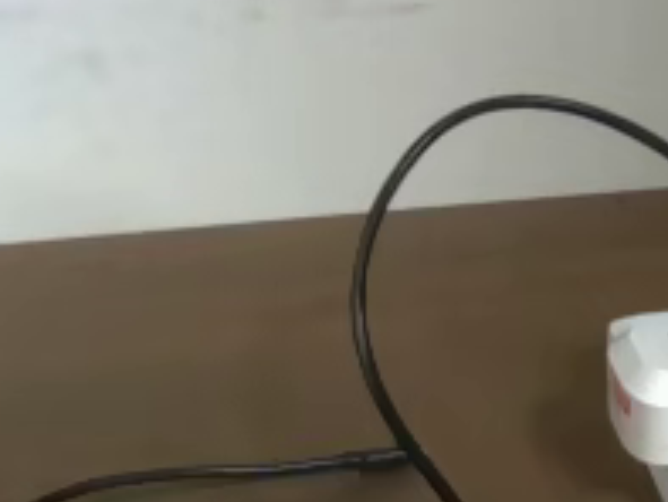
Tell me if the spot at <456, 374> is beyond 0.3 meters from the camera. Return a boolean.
true
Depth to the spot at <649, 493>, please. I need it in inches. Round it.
It's about 15 inches away.
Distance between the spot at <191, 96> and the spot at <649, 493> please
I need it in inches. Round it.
Straight line: 13 inches.
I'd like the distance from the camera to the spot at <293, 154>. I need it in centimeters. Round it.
Around 62 centimeters.
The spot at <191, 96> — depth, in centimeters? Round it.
About 60 centimeters from the camera.
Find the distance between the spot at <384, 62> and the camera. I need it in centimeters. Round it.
Its depth is about 60 centimeters.
